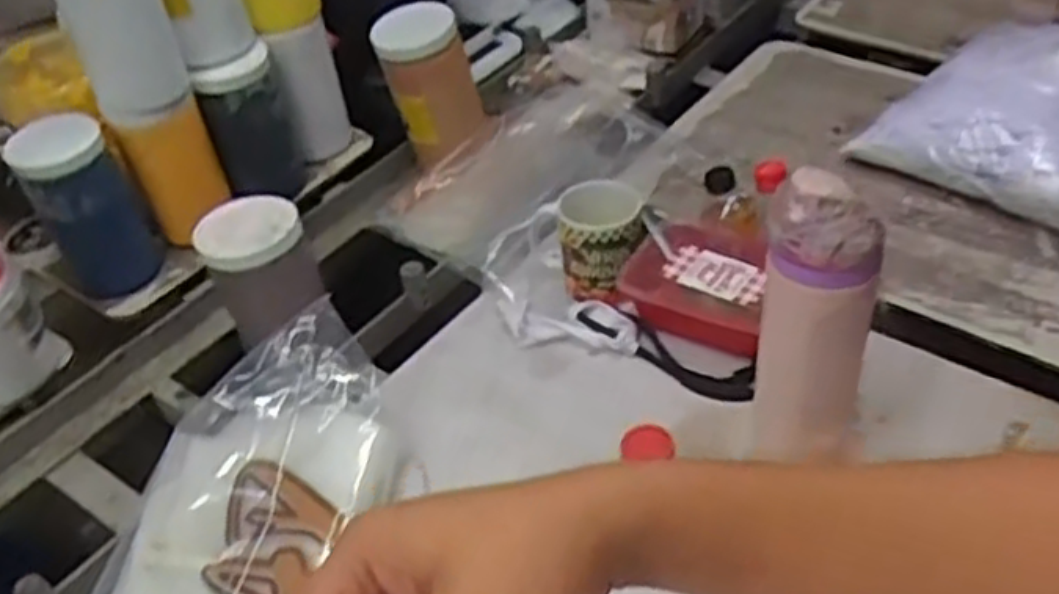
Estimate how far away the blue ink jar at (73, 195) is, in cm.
102.5
